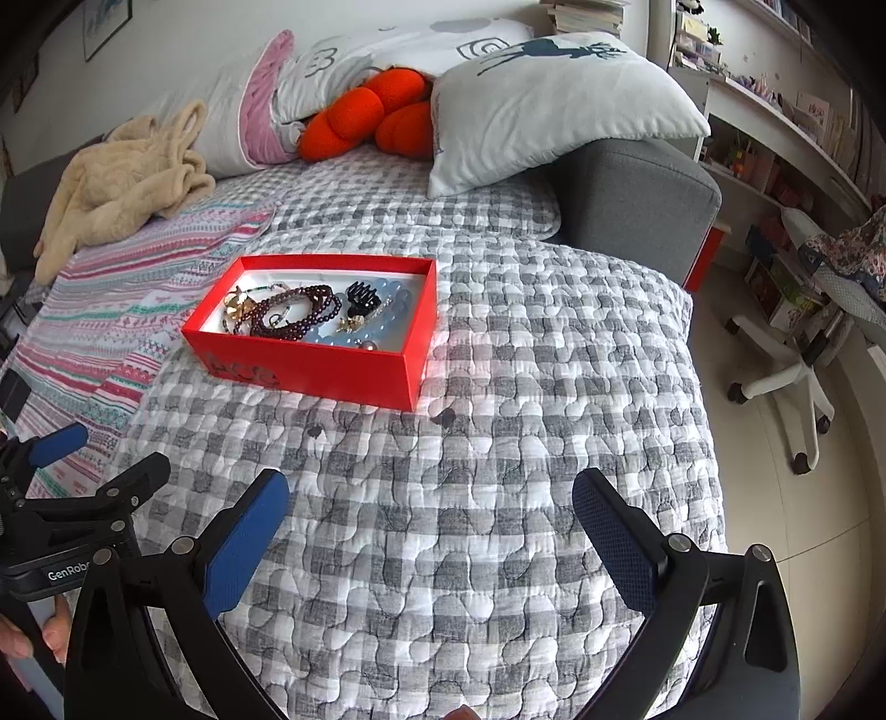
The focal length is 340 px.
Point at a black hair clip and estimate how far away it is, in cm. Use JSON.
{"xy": [364, 301], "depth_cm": 21.8}
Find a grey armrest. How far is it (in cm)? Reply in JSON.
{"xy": [635, 201], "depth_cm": 30.7}
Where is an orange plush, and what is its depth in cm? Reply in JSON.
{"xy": [386, 106], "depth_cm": 55.5}
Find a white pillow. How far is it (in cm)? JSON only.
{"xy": [509, 111], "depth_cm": 32.5}
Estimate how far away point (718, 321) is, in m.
0.834
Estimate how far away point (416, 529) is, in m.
0.175
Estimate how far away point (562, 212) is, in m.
0.421
